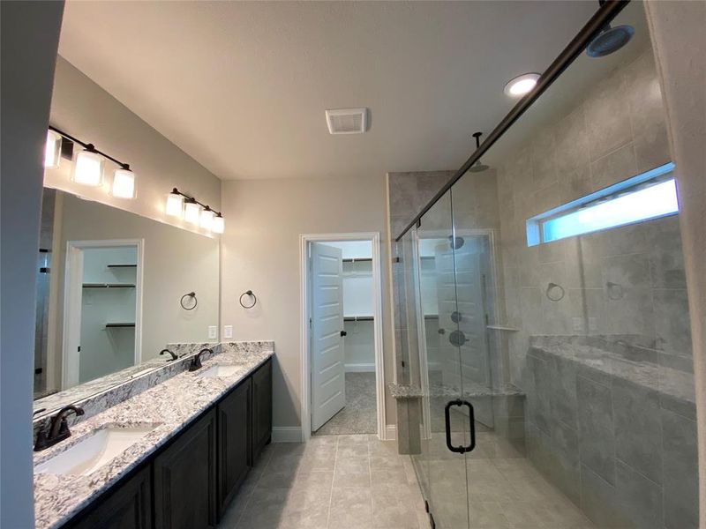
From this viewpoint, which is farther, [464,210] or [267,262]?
[267,262]

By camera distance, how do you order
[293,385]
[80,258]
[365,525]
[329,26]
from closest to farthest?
1. [329,26]
2. [80,258]
3. [365,525]
4. [293,385]

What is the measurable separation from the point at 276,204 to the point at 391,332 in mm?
1813

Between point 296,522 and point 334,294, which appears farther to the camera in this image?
point 334,294

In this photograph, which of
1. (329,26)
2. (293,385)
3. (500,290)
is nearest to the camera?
(329,26)

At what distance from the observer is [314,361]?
119 inches

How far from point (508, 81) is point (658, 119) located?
0.77 m

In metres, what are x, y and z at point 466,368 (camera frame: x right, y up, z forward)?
(0.80, -0.74, 1.96)

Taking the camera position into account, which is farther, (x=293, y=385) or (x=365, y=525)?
(x=293, y=385)

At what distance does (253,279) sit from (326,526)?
2105mm

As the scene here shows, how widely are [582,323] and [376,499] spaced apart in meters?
1.86

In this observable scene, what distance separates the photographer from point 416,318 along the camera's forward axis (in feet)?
8.54

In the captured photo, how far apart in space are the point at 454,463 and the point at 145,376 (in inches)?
82.2

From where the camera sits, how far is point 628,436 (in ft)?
4.29

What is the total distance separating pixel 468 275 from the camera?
2156 millimetres

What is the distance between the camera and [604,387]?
1427 mm

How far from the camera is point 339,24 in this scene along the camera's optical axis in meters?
1.24

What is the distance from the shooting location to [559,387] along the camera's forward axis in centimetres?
170

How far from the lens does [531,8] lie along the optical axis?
119cm

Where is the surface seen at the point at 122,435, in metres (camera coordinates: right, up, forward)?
(-1.16, -0.86, 1.40)

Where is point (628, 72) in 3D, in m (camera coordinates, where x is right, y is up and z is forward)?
(1.22, 0.85, 1.22)

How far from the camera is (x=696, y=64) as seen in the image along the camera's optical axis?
39 cm

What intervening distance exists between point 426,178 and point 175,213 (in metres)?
2.36
